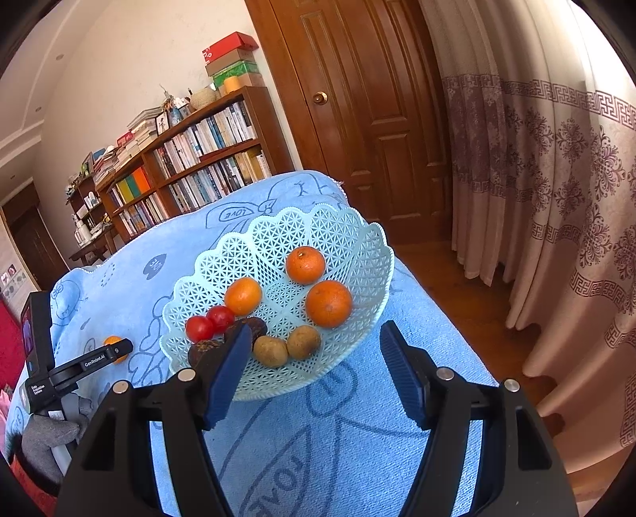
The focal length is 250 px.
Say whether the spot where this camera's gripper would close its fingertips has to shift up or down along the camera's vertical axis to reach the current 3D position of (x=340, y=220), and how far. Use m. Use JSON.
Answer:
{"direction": "up", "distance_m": 0.079}

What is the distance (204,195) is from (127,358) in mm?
1266

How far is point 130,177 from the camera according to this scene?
1341 mm

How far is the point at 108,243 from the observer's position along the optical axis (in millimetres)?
1514

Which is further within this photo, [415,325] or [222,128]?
[222,128]

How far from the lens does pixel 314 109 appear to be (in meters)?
1.070

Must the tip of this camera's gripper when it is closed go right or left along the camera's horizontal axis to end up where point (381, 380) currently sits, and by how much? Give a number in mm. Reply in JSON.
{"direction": "right", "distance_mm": 44}

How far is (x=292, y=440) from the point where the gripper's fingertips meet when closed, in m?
0.086

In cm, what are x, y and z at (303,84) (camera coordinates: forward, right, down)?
(99.1, -6.5, -88.8)

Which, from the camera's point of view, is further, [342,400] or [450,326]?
[450,326]

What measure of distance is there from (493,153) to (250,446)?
964 millimetres

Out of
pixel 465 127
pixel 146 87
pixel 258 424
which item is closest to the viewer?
pixel 258 424

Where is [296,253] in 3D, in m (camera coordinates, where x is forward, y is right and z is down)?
(0.236, -0.019, -0.008)

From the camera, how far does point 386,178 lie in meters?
1.224

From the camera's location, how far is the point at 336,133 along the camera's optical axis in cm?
113.0

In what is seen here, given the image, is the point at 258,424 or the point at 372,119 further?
the point at 372,119

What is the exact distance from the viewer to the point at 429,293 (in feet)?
3.467

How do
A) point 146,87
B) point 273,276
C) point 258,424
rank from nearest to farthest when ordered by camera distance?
point 258,424
point 273,276
point 146,87

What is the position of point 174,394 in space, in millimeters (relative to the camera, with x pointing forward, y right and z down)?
(62, -46, 43)

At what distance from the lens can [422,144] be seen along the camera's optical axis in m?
1.059

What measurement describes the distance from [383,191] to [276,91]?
2.625 feet

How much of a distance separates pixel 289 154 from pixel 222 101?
1.594 ft

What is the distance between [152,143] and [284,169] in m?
0.823

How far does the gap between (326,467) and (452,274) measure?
1.191m

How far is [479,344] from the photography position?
75.8 cm

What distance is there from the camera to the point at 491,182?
0.685m

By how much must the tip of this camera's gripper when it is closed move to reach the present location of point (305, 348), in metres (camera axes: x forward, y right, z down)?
(0.044, -0.009, 0.028)
